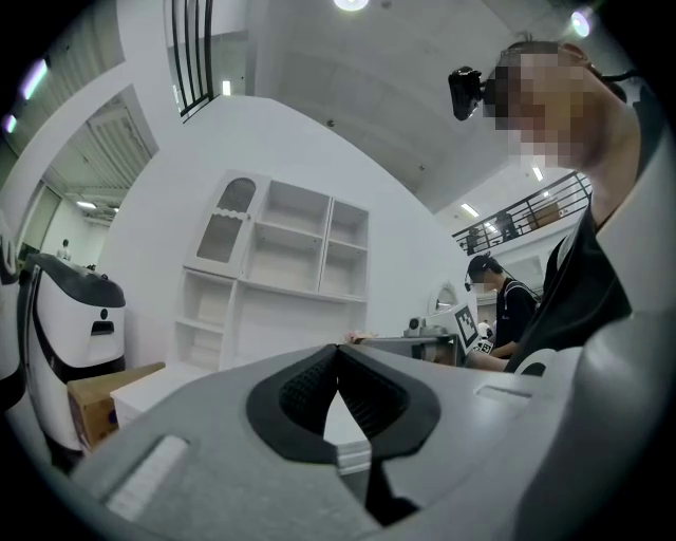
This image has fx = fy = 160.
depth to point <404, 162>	440 centimetres.
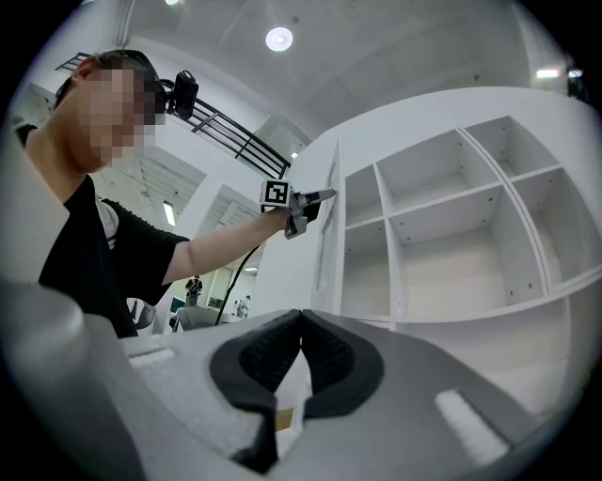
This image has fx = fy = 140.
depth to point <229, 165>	159 centimetres.
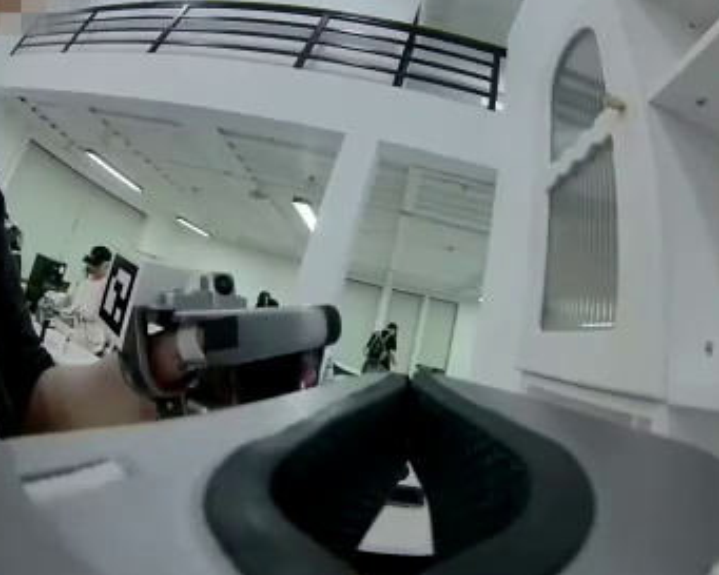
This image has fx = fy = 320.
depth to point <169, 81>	204 centimetres.
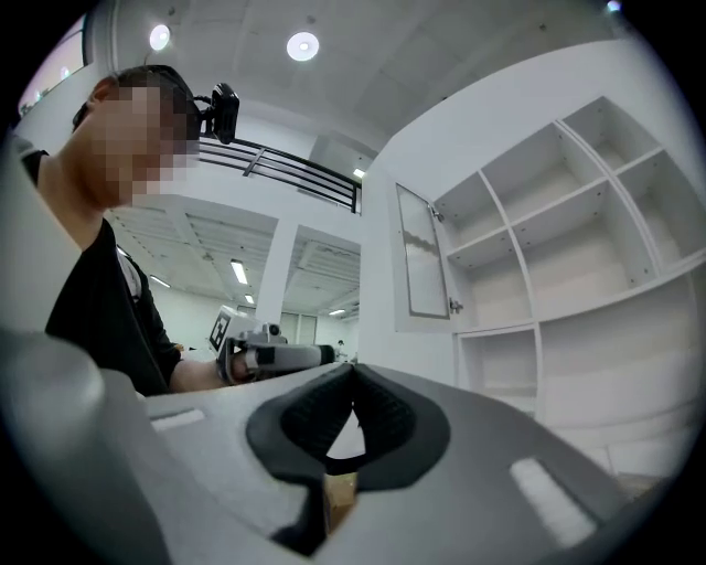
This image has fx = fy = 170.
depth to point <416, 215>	65 centimetres.
